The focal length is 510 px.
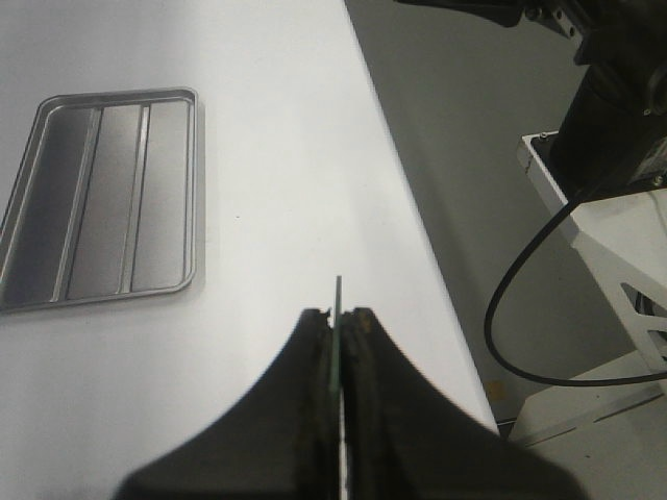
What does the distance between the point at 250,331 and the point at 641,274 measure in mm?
290

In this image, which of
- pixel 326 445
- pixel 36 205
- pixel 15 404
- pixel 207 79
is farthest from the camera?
pixel 207 79

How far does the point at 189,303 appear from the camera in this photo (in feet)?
1.202

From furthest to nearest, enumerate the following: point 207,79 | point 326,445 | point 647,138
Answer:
point 207,79 → point 647,138 → point 326,445

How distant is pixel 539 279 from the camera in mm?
1236

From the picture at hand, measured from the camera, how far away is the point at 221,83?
0.527 m

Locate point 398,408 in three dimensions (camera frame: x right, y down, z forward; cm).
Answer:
(0.9, 2.6, 7.3)

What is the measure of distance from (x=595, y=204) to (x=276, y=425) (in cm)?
42.1

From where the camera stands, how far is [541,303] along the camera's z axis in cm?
119.6

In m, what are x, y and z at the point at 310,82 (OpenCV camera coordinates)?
(-0.025, -0.149, 0.531)

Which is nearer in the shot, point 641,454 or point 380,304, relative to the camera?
point 380,304

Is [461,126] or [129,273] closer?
[129,273]

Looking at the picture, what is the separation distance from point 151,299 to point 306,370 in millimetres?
306

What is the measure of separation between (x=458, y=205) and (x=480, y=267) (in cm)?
19.8

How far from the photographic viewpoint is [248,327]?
0.355 m

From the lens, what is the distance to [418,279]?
382 mm

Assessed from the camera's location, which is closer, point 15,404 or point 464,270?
point 15,404

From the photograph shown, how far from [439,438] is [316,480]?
0.64 inches

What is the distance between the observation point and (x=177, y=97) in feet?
1.648

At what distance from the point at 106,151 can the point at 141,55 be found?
151 mm

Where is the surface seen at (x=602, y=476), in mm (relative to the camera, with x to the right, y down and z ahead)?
(312, 291, 599)

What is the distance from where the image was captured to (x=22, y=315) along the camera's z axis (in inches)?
14.05

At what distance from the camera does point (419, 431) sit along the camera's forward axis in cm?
6.7
